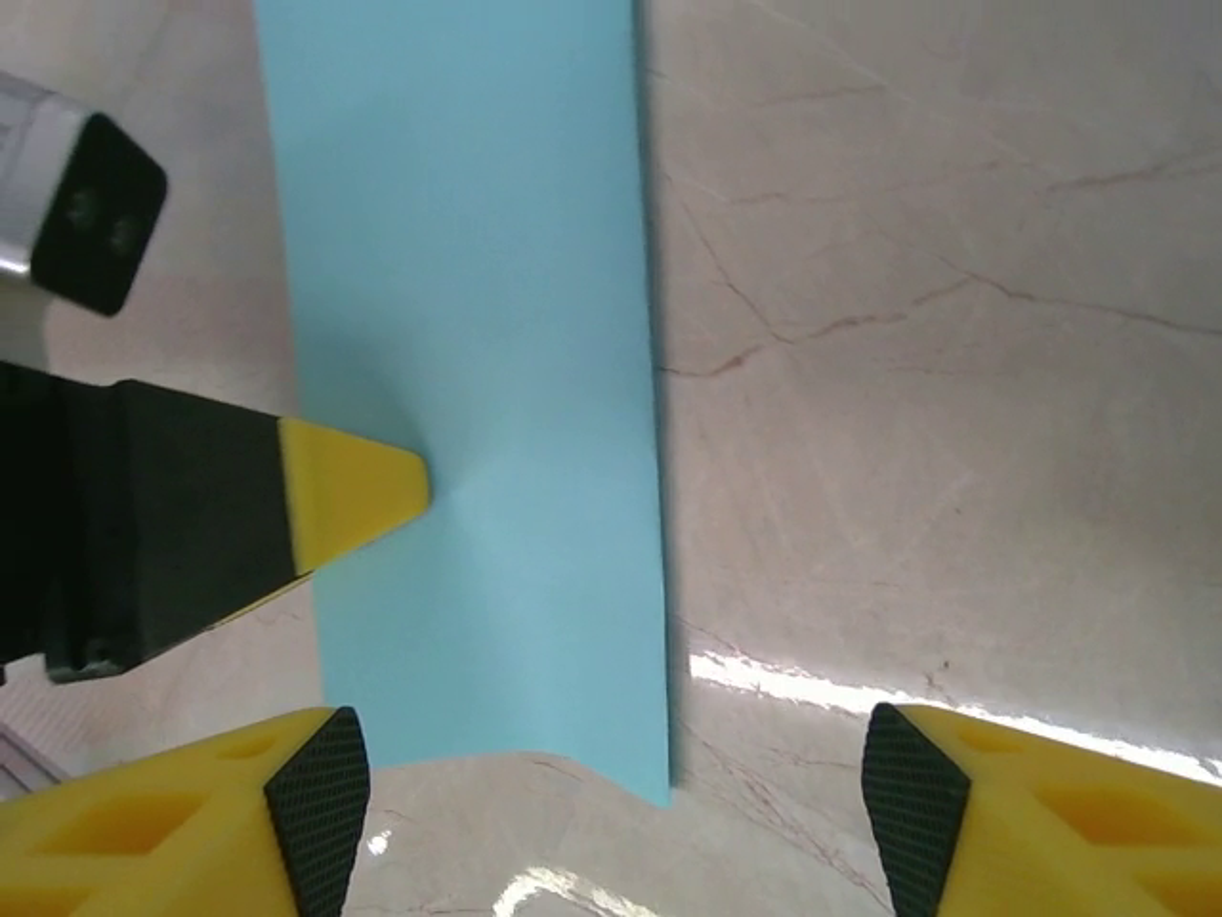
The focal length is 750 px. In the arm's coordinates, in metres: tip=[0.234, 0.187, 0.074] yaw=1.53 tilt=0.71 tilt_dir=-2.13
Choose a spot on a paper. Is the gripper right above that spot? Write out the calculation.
Paper: at (455, 134)
Spot straight below the gripper: (820, 602)
Gap right in the picture ≈ -0.095 m
Gap up in the picture ≈ 0.105 m
Picture right, in the arm's axes = (cos(yaw), sin(yaw)) = (cos(1.53), sin(1.53)) = (0.041, 0.999)
Picture up, in the arm's axes = (-sin(yaw), cos(yaw)) = (-0.999, 0.041)
Move = gap right · picture right + gap up · picture up = -0.095 · (0.041, 0.999) + 0.105 · (-0.999, 0.041) = (-0.109, -0.091) m
Goal = tip + move = (0.234, 0.187) + (-0.109, -0.091) = (0.125, 0.096) m
Distance to move = √((-0.109)² + (-0.091)²) = 0.142 m
Lined up (within 0.02 m)? 0.142 ≥ 0.02, so no
